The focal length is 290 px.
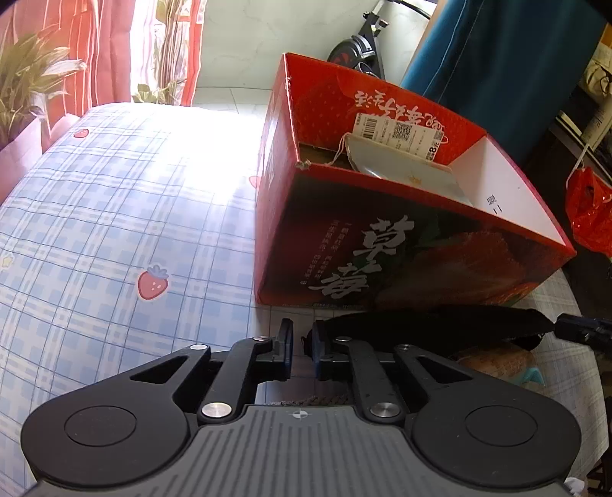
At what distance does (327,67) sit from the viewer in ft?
0.859

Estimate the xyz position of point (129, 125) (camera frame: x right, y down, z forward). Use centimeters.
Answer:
(-23.6, -18.2, 31.1)

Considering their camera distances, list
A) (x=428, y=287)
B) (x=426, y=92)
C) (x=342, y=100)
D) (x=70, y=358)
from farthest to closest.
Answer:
(x=426, y=92) > (x=342, y=100) > (x=428, y=287) > (x=70, y=358)

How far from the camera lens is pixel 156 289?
19.7cm

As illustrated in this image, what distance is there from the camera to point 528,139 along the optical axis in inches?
15.08

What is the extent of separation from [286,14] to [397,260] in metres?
1.886

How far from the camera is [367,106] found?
0.985ft

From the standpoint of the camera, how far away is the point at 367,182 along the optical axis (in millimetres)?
126

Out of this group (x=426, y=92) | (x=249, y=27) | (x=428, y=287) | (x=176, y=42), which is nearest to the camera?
(x=428, y=287)

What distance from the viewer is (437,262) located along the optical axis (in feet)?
0.594

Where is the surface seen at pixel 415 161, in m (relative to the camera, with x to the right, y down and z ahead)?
(0.149, -0.126, 0.336)

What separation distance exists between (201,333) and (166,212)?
12.1 centimetres

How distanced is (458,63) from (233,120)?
368 millimetres

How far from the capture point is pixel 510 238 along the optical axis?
163 mm

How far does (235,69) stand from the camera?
152.6 centimetres

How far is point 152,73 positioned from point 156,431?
71.1cm

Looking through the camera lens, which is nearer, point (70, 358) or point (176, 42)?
point (70, 358)

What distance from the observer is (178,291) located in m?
0.202

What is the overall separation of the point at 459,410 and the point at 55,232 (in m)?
0.304

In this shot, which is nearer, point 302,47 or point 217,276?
point 217,276

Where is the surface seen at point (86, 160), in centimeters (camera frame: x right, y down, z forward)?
(-25.2, -11.5, 25.2)

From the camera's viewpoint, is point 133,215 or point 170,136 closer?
point 133,215

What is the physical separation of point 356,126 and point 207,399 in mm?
337
